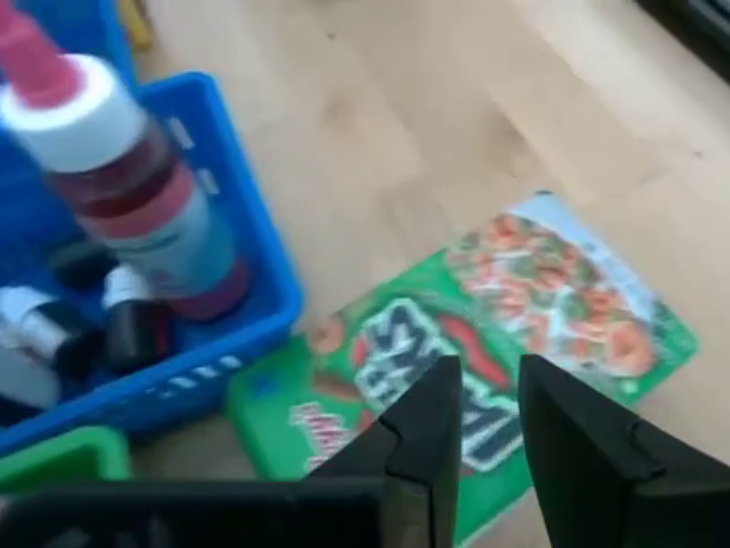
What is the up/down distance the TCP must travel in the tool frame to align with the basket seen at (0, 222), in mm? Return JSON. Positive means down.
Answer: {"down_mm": -14}
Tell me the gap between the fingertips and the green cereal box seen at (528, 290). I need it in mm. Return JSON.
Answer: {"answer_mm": 54}
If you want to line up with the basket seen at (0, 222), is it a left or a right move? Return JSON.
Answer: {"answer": "left"}
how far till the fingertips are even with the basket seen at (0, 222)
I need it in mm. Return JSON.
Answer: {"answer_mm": 82}
